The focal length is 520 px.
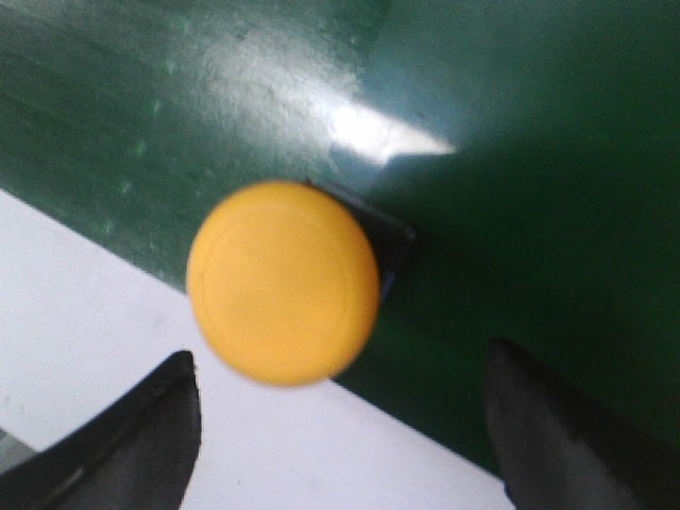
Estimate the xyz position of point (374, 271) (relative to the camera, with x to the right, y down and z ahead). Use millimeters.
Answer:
(8, 6, 115)

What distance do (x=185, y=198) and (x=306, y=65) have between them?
0.061 m

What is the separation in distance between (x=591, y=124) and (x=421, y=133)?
0.049 metres

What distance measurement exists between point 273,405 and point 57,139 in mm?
154

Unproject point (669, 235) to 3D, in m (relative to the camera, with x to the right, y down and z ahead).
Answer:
(0.096, -0.002, 0.152)

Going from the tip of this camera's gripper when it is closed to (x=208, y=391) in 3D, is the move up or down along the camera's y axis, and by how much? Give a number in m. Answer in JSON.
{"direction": "down", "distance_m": 0.044}

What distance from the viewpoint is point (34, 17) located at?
189mm

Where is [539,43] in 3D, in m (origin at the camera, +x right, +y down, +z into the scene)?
(0.059, -0.058, 0.153)

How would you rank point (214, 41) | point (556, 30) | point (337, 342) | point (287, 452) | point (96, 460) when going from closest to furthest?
point (96, 460) < point (337, 342) < point (556, 30) < point (214, 41) < point (287, 452)

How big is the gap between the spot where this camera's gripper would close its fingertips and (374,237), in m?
0.059

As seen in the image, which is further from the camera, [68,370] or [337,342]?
[68,370]

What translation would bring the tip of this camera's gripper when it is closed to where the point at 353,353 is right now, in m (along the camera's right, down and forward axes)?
(0.001, -0.008, -0.004)

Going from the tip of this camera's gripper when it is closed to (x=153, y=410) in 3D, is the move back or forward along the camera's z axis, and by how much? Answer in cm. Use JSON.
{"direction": "back", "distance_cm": 2.8}

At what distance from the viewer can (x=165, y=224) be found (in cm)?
18.5

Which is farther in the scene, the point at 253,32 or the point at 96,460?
the point at 253,32

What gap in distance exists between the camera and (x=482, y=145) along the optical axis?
160mm

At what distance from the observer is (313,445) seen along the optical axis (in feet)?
0.848

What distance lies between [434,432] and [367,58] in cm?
12.3

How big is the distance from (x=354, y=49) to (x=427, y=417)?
0.121m

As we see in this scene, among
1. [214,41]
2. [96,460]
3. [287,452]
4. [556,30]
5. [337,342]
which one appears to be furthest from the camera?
[287,452]

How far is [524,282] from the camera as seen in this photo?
0.532 feet

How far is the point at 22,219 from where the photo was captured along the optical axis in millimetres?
277

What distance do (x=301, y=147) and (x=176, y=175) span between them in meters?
0.046

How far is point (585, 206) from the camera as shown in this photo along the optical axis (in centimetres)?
15.6

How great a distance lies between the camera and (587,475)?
0.239ft

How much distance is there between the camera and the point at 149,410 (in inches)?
3.44
